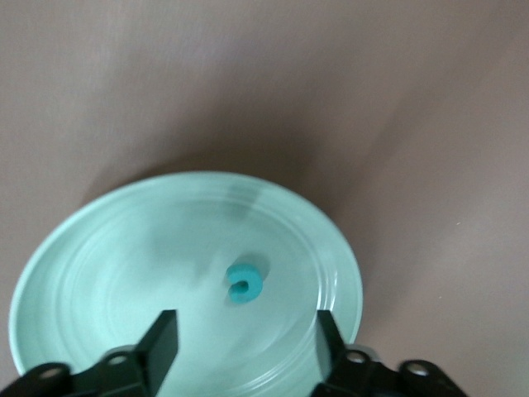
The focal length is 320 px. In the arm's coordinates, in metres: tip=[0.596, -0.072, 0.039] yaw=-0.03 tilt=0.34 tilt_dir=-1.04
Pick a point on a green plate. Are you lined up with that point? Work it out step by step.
Green plate: at (99, 248)
Spot straight below the gripper: (239, 283)
Offset right in the image: about -0.075 m
Offset up in the image: about 0.033 m
Image right, in the arm's axes = (cos(yaw), sin(yaw)) = (cos(-0.03), sin(-0.03)) = (1.000, -0.030)
Image up, in the arm's axes = (-sin(yaw), cos(yaw)) = (0.030, 1.000)
Move = offset right * image right + offset up * image up = -0.075 * (1.000, -0.030) + 0.033 * (0.030, 1.000) = (-0.074, 0.035) m
New position = tip + move = (0.596, -0.072) + (-0.074, 0.035) = (0.522, -0.037) m
Length of the move = sqrt((-0.074)^2 + 0.035^2) = 0.082 m
Lined up (within 0.02 m)? 0.082 >= 0.02, so no
